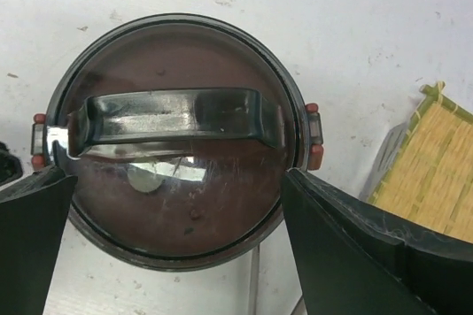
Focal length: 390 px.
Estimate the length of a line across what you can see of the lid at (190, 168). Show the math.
True span ≈ 13.2 cm
Edges: (127, 26), (226, 248)
Span in pixels = √((226 − 127)² + (248 − 26)²) = 243 px
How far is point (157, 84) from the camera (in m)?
0.21
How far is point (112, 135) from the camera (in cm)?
16.1
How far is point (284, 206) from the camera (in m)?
0.14
